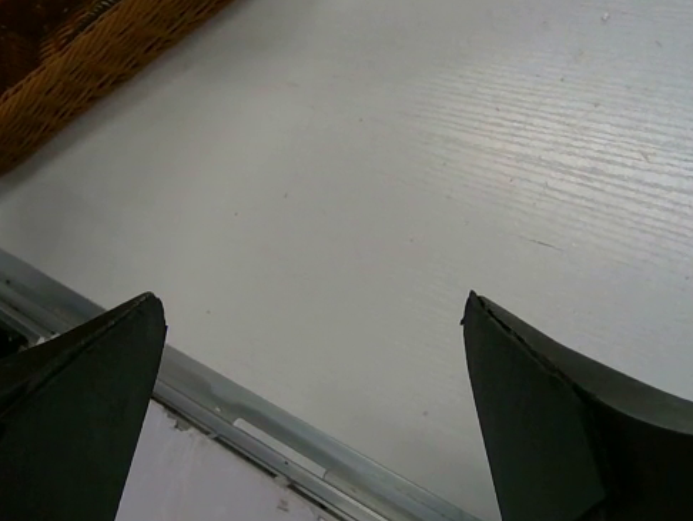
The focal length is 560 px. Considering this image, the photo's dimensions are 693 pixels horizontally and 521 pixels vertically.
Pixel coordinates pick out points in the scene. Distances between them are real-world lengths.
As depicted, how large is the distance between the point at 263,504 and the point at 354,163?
0.753 ft

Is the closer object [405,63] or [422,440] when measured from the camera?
[422,440]

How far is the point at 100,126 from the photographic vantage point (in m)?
0.466

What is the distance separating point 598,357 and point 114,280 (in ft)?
1.159

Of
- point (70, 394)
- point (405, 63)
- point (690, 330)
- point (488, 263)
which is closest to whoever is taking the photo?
point (70, 394)

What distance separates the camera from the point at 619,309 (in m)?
0.290

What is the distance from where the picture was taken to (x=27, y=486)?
84 millimetres

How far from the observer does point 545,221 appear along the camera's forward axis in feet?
1.014

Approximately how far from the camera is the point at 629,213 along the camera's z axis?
29.1 cm

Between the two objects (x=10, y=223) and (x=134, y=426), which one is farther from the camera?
(x=10, y=223)

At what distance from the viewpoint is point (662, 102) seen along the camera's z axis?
0.288 meters

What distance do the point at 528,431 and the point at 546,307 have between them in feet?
0.715

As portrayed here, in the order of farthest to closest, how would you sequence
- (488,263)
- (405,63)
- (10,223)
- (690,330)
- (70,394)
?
1. (10,223)
2. (405,63)
3. (488,263)
4. (690,330)
5. (70,394)

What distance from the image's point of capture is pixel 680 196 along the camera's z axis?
28.2 cm

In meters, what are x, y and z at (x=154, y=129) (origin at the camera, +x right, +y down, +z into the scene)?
(-0.153, -0.105, 0.439)

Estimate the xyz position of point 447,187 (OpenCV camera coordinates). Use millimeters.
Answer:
(60, -44, 334)

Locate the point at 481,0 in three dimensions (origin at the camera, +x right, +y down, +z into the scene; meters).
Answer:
(0.082, -0.158, 0.334)

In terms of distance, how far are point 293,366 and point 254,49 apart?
22.9cm

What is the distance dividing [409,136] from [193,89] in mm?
185

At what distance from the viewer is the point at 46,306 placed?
1.590ft

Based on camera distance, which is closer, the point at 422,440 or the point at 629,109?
the point at 629,109

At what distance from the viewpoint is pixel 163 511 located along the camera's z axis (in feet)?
1.314

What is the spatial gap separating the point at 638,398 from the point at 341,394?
28.3 cm
